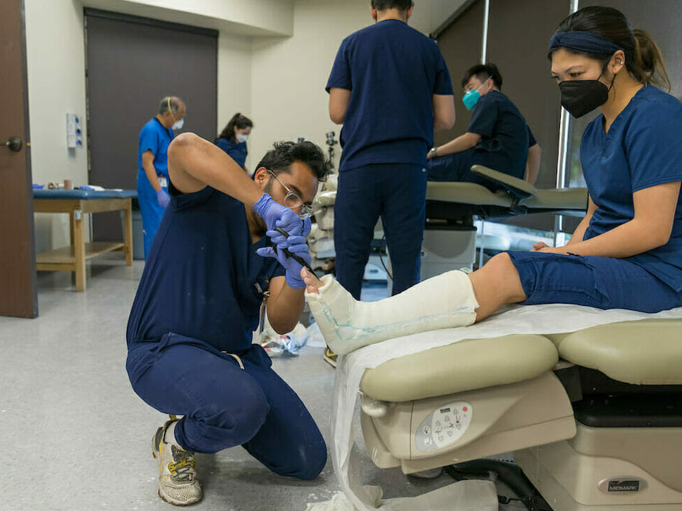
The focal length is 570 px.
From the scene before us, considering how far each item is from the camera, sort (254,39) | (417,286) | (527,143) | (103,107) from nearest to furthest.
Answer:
1. (417,286)
2. (527,143)
3. (103,107)
4. (254,39)

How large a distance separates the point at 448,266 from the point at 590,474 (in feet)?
5.83

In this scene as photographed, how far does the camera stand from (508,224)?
5.96 meters

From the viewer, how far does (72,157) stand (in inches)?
206

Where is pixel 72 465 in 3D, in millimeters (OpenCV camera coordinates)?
(-680, 533, 1458)

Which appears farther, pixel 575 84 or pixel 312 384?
pixel 312 384

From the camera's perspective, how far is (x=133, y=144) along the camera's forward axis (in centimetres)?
588

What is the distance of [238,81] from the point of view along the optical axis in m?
6.63

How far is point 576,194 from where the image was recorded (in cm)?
270

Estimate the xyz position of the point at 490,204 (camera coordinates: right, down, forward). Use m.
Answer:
(0.68, -0.24, 2.58)

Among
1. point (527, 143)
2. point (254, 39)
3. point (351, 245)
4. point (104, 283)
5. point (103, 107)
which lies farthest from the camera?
point (254, 39)

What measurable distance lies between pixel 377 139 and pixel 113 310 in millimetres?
1988

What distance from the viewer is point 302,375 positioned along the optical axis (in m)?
2.19

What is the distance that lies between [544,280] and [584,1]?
12.1 ft

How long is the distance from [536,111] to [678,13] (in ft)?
5.47

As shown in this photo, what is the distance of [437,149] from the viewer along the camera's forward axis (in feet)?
9.48

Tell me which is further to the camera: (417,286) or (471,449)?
(417,286)

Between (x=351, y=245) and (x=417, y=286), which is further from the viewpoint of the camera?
(x=351, y=245)

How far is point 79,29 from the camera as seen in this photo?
17.7 ft

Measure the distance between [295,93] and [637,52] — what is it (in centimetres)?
584

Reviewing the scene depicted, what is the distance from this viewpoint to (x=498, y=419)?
39.5 inches

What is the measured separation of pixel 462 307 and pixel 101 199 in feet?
11.5

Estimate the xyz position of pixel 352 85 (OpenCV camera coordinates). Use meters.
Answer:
(0.04, -0.62, 2.09)
